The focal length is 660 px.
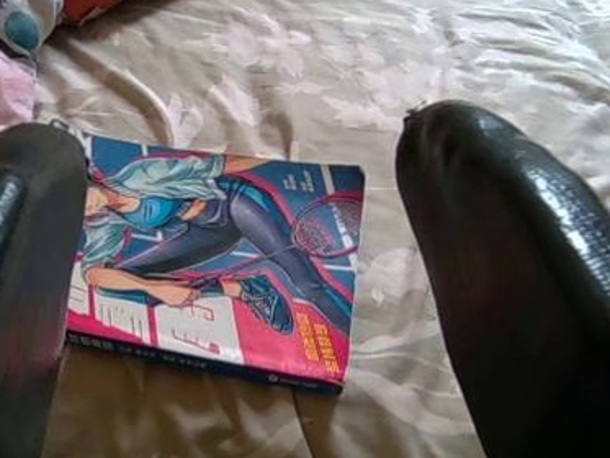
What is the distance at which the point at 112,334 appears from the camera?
12.73 inches

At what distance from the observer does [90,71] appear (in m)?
0.482

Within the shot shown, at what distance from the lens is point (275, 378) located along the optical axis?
0.326 meters

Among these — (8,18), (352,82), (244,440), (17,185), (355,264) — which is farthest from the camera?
(352,82)

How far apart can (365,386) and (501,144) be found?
0.280 m

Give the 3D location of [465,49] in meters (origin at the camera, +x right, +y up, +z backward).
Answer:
(0.136, 0.153, -0.577)

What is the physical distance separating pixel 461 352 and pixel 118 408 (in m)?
0.272

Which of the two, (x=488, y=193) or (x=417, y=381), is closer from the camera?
(x=488, y=193)

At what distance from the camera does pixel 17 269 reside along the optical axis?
61 millimetres

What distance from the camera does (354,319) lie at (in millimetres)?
367

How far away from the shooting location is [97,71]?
484mm

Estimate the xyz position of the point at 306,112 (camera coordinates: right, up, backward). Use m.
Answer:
(0.000, 0.086, -0.487)

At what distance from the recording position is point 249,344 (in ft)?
1.089

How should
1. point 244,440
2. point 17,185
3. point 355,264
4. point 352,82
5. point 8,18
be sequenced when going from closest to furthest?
point 17,185 → point 244,440 → point 355,264 → point 8,18 → point 352,82

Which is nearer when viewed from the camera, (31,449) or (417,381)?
(31,449)

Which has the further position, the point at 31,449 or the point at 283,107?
the point at 283,107

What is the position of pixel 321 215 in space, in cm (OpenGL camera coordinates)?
(0.9, 0.8, -39.5)

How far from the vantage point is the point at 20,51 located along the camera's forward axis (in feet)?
1.488

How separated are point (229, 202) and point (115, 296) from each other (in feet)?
0.313

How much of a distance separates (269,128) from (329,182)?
8.4cm

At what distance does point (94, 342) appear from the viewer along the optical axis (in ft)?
1.065

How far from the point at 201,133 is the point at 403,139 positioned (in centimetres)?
36.7
